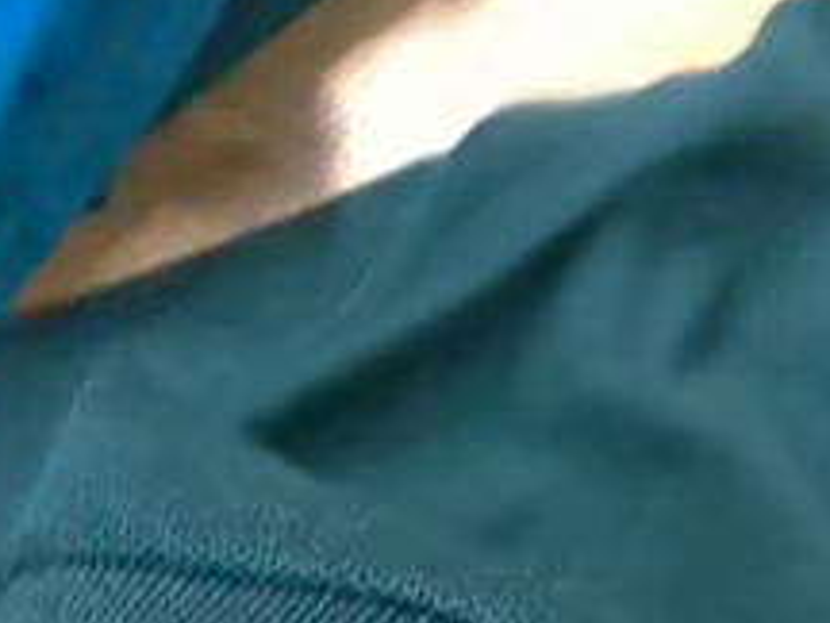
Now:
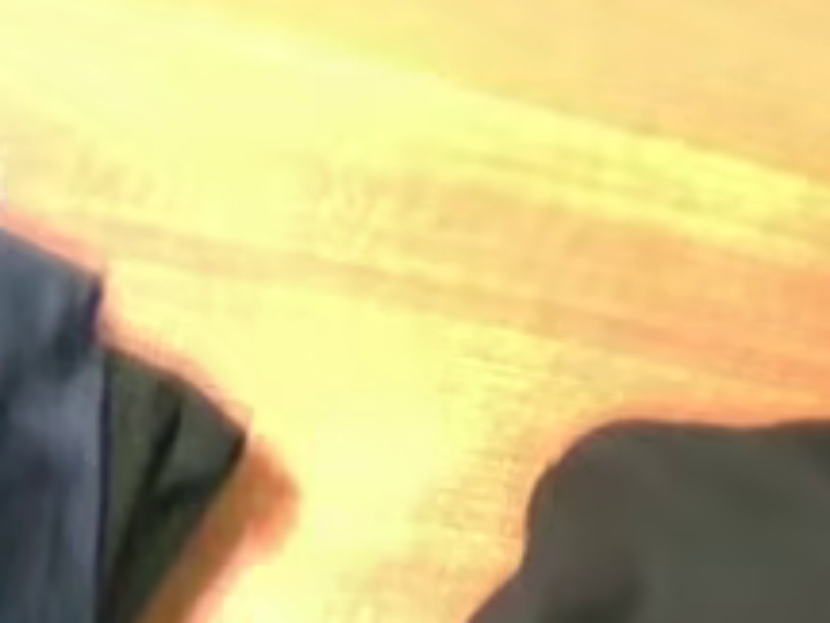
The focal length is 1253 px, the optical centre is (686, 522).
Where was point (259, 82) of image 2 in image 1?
out of view
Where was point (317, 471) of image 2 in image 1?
out of view
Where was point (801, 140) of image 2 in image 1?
out of view
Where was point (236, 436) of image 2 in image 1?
out of view
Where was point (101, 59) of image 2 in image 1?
out of view
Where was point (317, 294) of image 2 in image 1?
out of view
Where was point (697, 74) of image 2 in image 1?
out of view
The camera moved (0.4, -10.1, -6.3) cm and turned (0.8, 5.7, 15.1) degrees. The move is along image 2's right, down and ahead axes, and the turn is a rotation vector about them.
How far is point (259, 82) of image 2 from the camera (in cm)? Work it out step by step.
In image 1: out of view, so can't triangulate
Depth ≈ 42.7 cm
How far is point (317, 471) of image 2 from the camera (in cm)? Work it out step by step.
In image 1: out of view, so can't triangulate
Depth ≈ 36.8 cm
